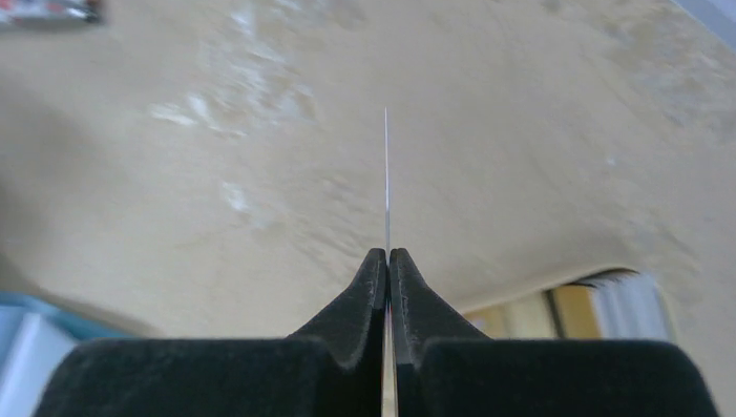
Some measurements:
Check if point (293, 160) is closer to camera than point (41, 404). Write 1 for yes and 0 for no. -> 0
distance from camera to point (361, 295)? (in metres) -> Roughly 0.102 m from the viewpoint.
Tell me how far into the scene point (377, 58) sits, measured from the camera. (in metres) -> Close to 0.340 m.
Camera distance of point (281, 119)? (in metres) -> The camera is 0.334 m from point (281, 119).
